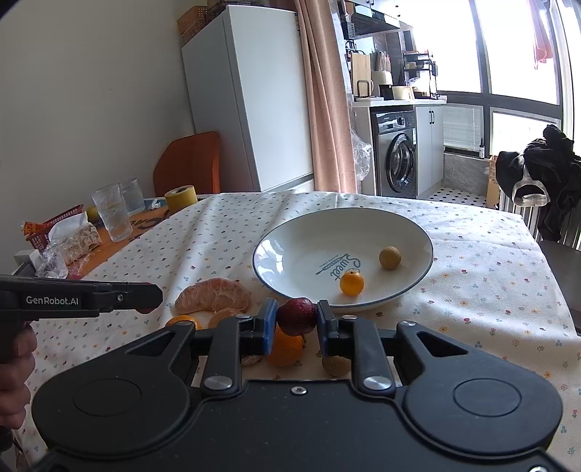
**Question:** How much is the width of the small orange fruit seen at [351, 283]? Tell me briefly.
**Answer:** Approximately 2.6 cm.

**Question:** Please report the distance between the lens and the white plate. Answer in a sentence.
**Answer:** That's 32.2 cm.

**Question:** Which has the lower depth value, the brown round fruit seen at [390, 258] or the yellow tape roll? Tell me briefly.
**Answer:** Looks like the brown round fruit.

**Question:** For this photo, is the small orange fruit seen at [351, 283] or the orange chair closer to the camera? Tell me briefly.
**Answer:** the small orange fruit

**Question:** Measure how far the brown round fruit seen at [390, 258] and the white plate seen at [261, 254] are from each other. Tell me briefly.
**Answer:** Roughly 15.1 cm.

